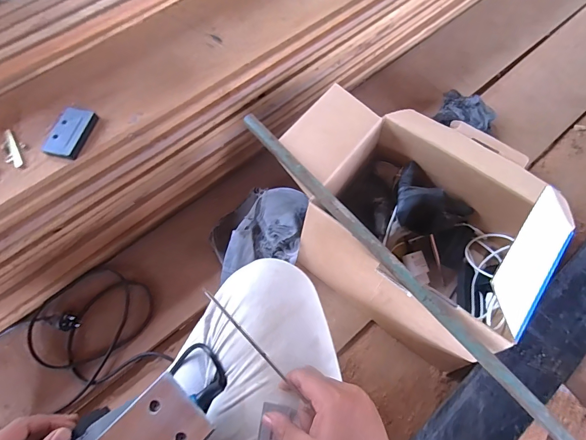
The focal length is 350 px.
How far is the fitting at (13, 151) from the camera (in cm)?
50.5
